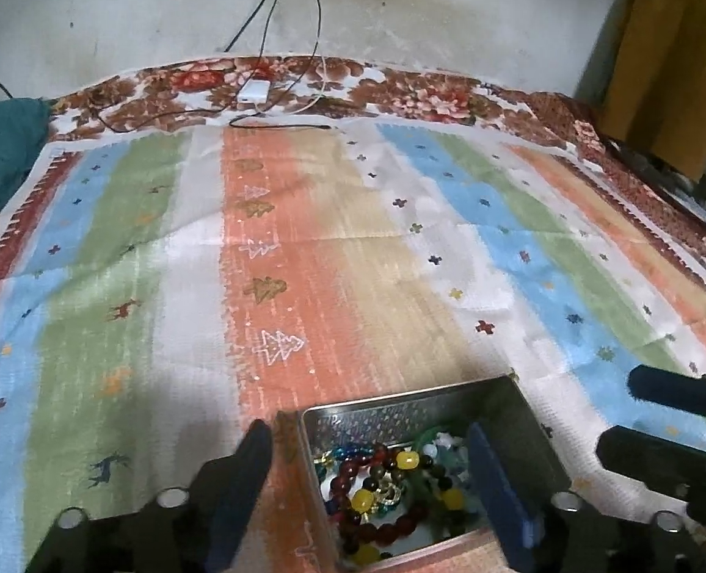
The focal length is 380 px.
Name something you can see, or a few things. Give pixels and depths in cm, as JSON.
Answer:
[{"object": "small metal tin", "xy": [356, 419], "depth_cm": 21.1}, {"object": "striped cloth", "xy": [300, 268], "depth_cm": 38.3}, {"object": "floral sheet", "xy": [424, 91], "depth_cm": 94.3}]

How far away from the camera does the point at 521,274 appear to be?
0.432m

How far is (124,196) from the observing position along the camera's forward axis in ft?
1.500

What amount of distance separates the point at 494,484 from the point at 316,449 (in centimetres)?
16.3

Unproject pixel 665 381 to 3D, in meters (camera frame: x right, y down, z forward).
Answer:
(0.160, 0.043, 0.138)

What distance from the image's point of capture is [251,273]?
370mm

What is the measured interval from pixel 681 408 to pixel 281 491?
245 mm

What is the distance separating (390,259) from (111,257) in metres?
0.315

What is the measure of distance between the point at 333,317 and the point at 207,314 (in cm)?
11.5

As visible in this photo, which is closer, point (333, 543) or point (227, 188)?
point (333, 543)

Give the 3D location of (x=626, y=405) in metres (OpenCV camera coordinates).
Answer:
(0.278, 0.112, 0.292)

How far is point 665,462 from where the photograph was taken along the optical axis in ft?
0.277

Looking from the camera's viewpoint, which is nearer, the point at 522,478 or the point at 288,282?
the point at 522,478

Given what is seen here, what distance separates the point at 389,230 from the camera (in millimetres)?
455

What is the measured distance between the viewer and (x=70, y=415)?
0.719 ft

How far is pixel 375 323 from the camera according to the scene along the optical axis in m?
0.340

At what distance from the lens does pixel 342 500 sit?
8.18 inches

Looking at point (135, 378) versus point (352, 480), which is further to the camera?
point (135, 378)
